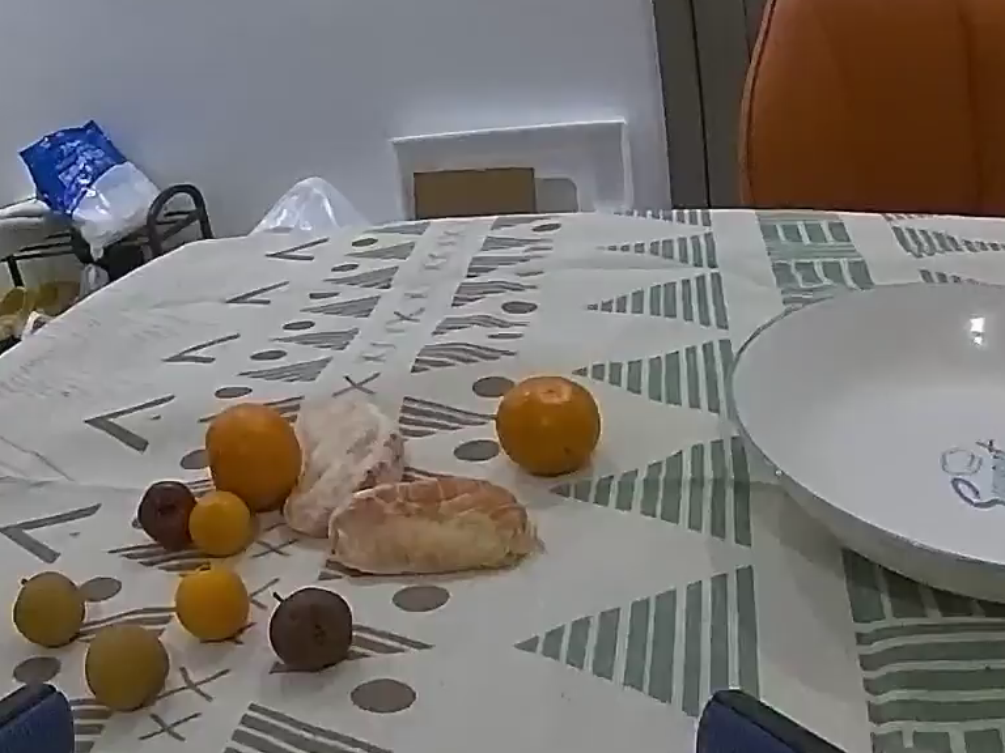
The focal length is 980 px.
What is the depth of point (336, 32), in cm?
181.7
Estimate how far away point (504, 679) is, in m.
0.284
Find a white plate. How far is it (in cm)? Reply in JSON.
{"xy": [1003, 443], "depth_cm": 32.5}
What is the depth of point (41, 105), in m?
2.112
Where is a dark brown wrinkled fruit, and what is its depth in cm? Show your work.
Location: (312, 626)
Endpoints: (268, 630), (352, 630)
Apparent size = 352 - 268 = 84 px
True size ≈ 2.6 cm
Distance from the camera = focal length × true size / apparent size = 980 × 2.6 / 84 = 30.3 cm
